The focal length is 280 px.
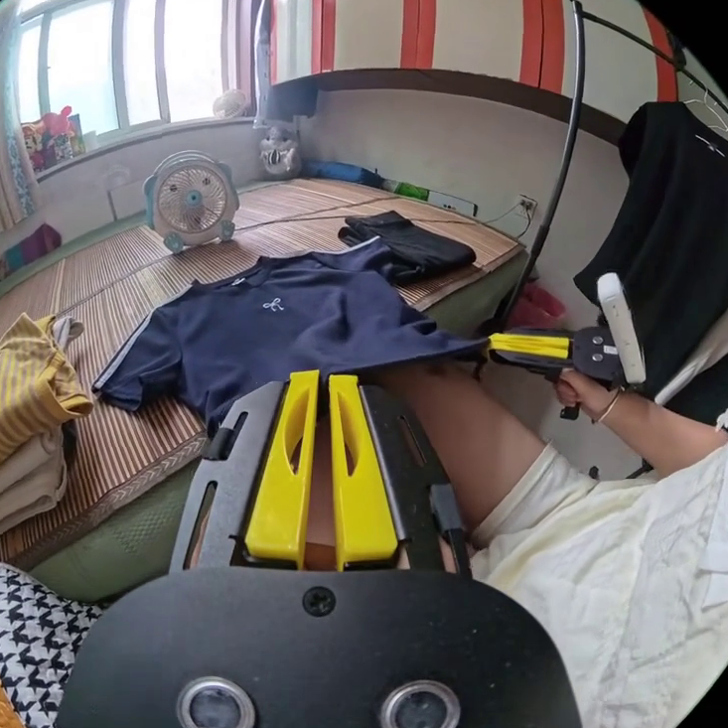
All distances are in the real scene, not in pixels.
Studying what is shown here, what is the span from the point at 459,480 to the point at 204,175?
4.215ft

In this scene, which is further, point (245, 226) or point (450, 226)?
point (450, 226)

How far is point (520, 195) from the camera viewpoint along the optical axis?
1.505 meters

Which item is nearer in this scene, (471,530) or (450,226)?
(471,530)

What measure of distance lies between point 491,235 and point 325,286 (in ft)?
3.701

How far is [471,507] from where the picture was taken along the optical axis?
0.409m

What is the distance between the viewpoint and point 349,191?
1735mm

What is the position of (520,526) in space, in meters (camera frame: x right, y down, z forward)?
(0.259, 0.248, 0.362)

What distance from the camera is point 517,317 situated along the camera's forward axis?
153.5 cm

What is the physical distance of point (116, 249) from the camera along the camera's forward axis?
3.208ft

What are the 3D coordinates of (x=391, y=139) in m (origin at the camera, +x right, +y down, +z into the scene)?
(0.274, -1.744, 1.802)

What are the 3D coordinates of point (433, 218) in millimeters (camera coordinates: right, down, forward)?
(404, -813, 1446)

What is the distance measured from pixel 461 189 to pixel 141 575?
2.417 m

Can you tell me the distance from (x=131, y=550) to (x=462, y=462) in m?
0.580

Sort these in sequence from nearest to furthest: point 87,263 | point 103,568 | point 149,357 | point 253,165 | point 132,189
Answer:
1. point 103,568
2. point 149,357
3. point 87,263
4. point 132,189
5. point 253,165

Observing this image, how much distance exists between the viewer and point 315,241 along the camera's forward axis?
1.029 metres

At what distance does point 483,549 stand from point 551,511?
0.407ft

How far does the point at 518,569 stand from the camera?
0.266 metres

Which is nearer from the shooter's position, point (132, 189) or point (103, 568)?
point (103, 568)

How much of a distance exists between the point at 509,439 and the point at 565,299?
1.717m

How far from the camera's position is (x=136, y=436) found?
0.394 metres

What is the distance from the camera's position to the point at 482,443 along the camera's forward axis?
440 millimetres

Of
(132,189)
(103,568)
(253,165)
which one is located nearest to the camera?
(103,568)
